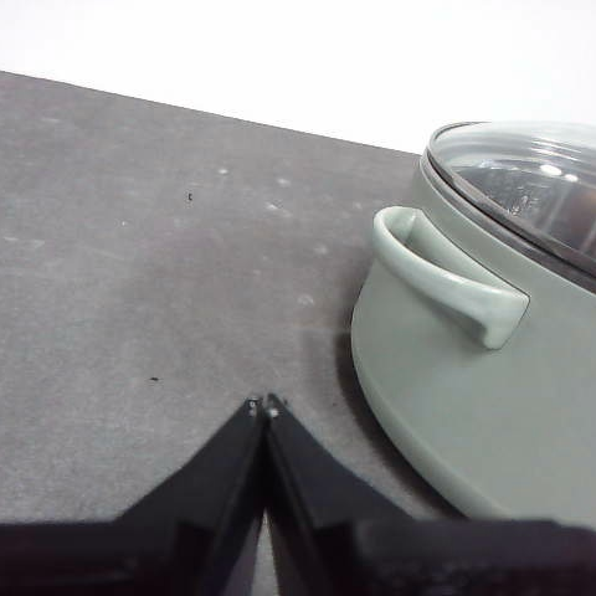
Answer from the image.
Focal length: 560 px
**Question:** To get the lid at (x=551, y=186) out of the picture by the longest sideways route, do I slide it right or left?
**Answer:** Left

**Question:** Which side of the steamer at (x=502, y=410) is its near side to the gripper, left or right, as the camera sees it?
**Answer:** Left

